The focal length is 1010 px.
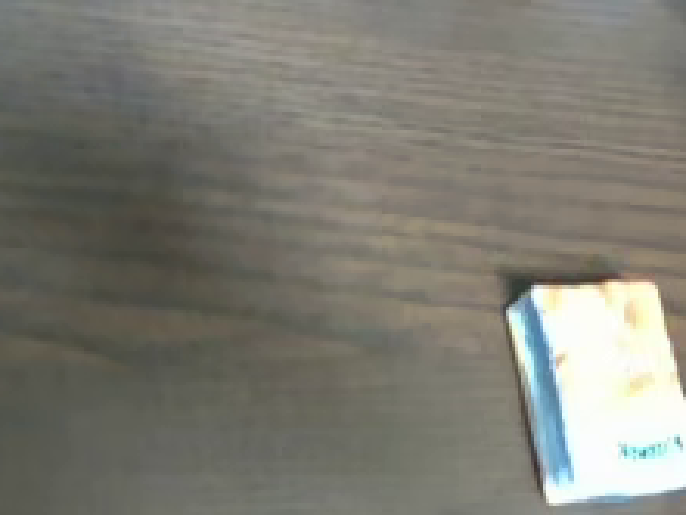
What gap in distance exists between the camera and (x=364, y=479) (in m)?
0.334

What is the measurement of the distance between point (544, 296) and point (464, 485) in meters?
0.072

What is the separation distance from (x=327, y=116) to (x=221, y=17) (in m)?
0.057

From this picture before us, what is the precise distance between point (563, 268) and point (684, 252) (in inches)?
2.24

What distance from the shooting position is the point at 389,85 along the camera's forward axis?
0.406 metres

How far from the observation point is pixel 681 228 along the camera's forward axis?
0.412 m

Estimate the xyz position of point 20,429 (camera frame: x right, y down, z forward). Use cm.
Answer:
(-9.9, 5.4, 31.4)

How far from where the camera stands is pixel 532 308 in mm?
354

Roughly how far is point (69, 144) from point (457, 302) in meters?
0.149

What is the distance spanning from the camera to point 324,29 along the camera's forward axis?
409 millimetres

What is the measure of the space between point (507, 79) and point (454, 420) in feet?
0.498

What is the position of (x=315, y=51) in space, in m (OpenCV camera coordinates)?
(-0.010, -0.081, 0.403)

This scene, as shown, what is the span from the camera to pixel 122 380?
0.329 m

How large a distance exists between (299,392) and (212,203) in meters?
0.075

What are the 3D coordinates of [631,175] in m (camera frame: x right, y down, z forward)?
(0.121, -0.034, 0.418)

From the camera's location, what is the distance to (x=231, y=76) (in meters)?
0.389

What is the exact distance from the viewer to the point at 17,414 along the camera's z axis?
1.036ft

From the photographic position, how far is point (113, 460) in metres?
0.317
